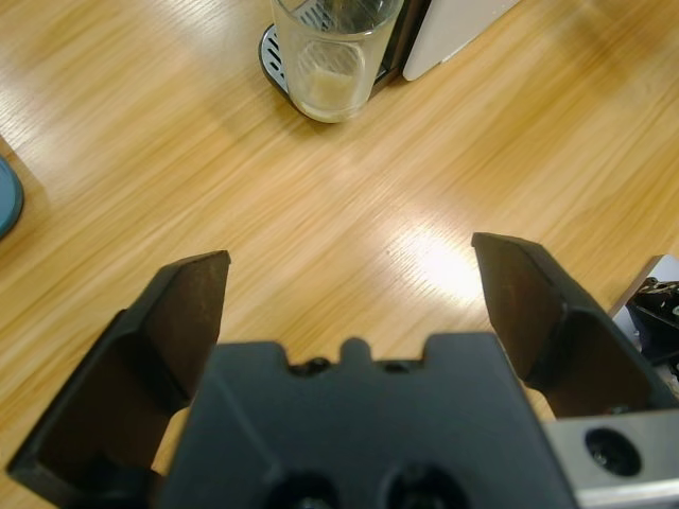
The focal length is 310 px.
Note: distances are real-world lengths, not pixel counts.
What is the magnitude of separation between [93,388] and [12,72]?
0.329 m

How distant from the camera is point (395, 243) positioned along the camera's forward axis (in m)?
0.263

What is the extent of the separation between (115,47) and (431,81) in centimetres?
26.2

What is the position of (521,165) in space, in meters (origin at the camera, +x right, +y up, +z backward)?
(0.158, 0.098, -0.284)

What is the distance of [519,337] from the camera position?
0.091 meters

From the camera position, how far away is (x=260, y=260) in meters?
0.247

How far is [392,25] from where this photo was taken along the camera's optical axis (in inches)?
6.77

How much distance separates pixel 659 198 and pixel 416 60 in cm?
27.5

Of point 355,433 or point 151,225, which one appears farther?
point 151,225

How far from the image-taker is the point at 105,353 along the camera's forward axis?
0.219 feet

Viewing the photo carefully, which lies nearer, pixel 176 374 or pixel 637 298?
pixel 176 374

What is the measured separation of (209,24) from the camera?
0.842ft

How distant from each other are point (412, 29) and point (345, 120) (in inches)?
2.89

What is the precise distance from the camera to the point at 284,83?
234 millimetres

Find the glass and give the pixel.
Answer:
(333, 53)

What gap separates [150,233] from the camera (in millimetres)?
238

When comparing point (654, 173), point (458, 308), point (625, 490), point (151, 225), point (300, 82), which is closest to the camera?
point (625, 490)

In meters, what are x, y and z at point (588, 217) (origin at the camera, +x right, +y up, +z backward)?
(0.223, 0.053, -0.289)
